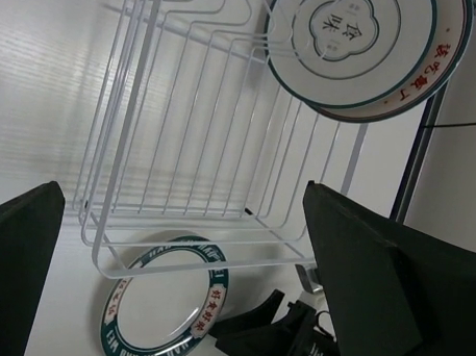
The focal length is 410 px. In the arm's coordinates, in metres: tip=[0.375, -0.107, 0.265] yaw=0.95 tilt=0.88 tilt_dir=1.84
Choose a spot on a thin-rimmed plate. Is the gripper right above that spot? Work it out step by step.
Thin-rimmed plate: pixel (352, 21)
Spot straight below the gripper: (10, 108)
Offset right in the image ≈ 0.332 m
Offset up in the image ≈ 0.075 m
Image right, in the arm's axes = (cos(yaw), sin(yaw)) = (cos(0.95), sin(0.95)) = (0.582, 0.813)
Image up, in the arm's axes = (-sin(yaw), cos(yaw)) = (-0.813, 0.582)
Move = offset right × image right + offset up × image up = 0.332 × (0.582, 0.813) + 0.075 × (-0.813, 0.582) = (0.132, 0.314) m
Target = tip + move = (0.375, -0.107) + (0.132, 0.314) = (0.507, 0.207) m
Length of the move = √(0.132² + 0.314²) = 0.341 m
Lined up (within 0.02 m)? 0.341 ≥ 0.02, so no
